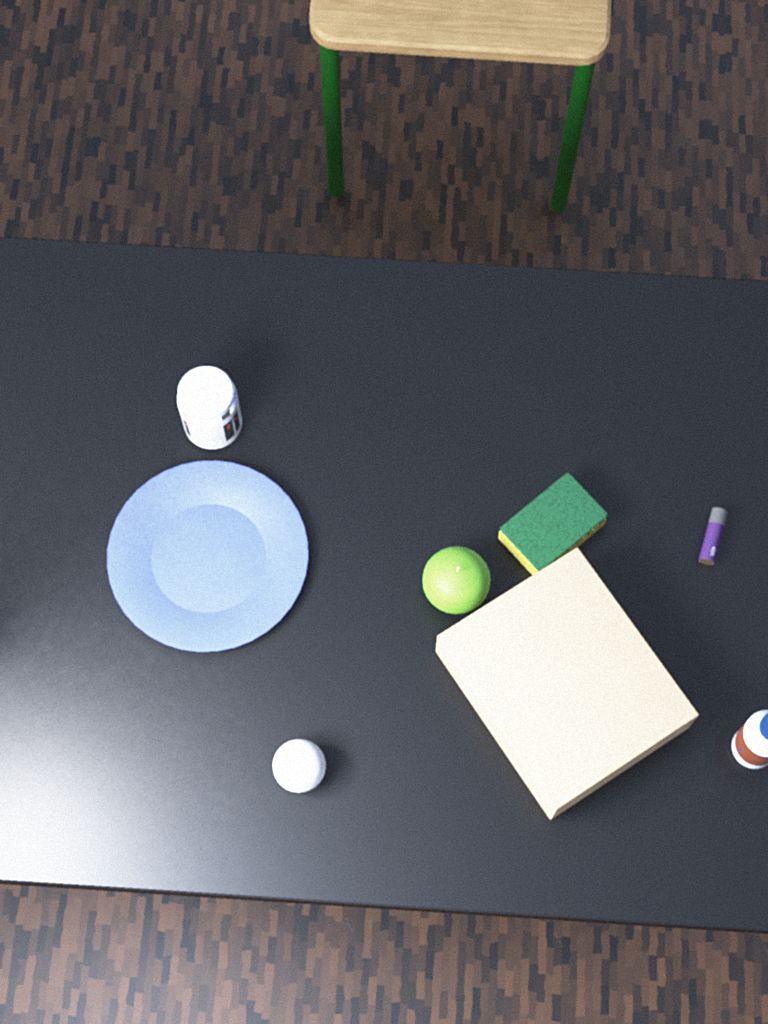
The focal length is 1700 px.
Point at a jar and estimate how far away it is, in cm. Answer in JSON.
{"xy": [209, 407], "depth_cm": 190.6}
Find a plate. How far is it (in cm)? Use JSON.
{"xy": [207, 556], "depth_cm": 194.6}
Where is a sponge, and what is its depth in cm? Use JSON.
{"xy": [552, 524], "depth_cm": 192.9}
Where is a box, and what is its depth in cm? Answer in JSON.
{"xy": [564, 682], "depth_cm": 183.2}
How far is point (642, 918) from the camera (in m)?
1.815
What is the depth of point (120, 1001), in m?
2.465
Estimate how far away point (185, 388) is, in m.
1.914
